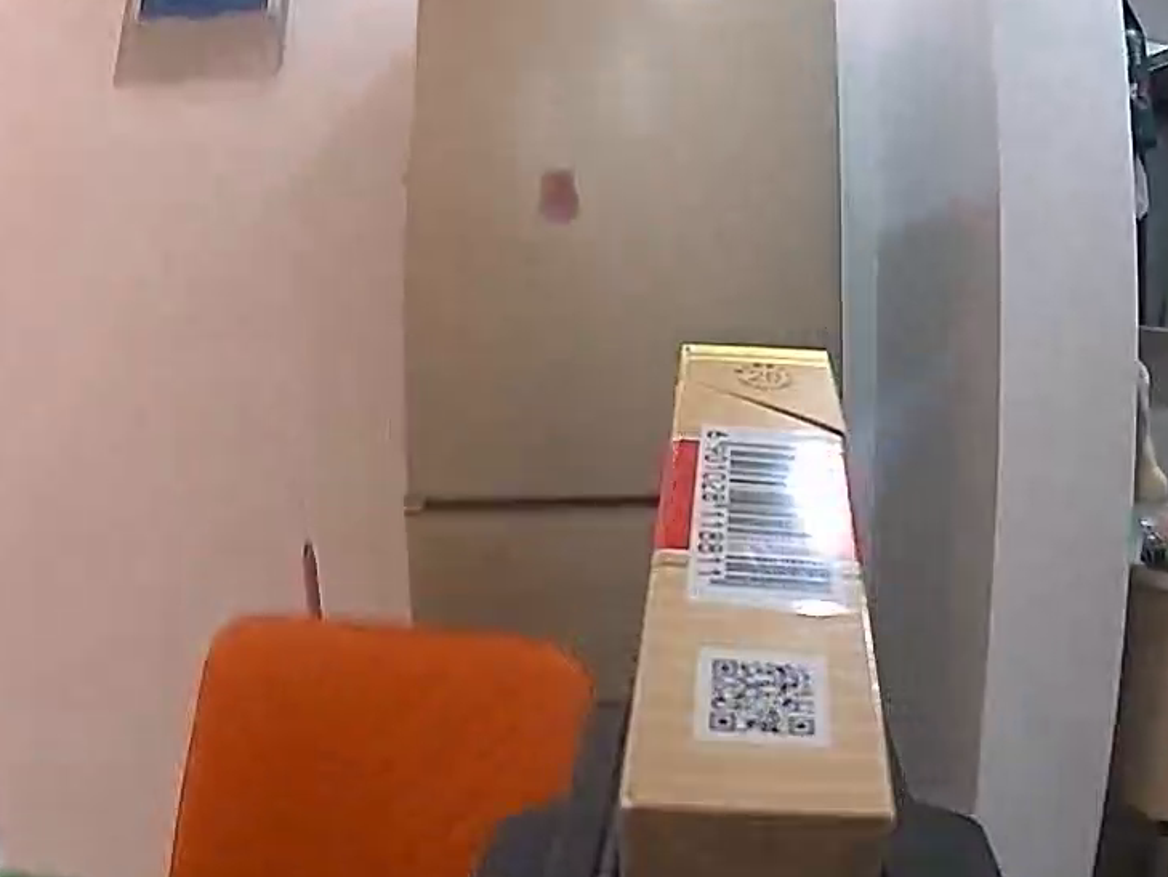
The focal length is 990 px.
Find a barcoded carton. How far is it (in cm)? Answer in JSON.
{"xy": [755, 789], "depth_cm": 7.4}
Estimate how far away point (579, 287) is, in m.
1.08
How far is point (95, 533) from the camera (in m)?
1.43
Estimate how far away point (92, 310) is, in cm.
139.5
